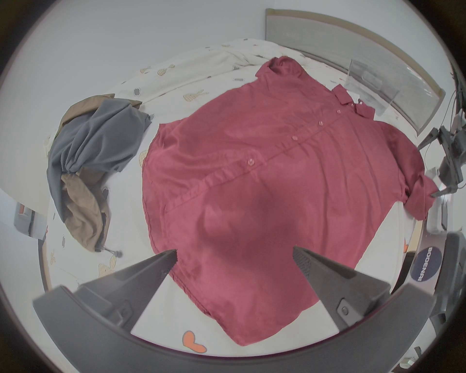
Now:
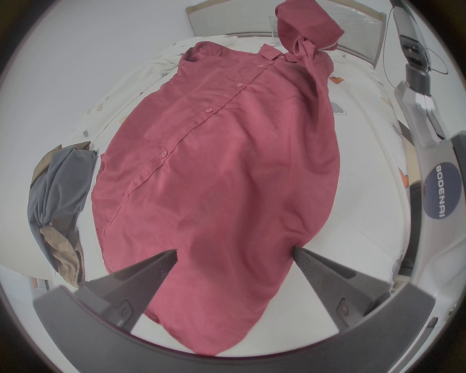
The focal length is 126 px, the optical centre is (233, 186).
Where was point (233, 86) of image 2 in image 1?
[315, 122]
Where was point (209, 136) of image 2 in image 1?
[295, 165]
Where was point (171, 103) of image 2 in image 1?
[256, 109]
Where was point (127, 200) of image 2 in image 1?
[204, 192]
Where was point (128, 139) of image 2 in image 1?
[206, 126]
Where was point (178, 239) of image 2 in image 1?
[260, 245]
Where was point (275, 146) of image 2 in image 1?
[341, 196]
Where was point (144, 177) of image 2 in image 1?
[228, 176]
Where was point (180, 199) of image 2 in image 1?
[267, 213]
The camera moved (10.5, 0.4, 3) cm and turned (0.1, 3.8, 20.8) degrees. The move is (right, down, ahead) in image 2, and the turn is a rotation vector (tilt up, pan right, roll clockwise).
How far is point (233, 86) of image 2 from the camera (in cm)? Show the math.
In image 1: (315, 122)
Lens distortion: too large to triangulate
Estimated depth ≈ 21.4 cm
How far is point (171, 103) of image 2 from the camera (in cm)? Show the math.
In image 1: (256, 109)
Lens distortion: too large to triangulate
Estimated depth ≈ 22.7 cm
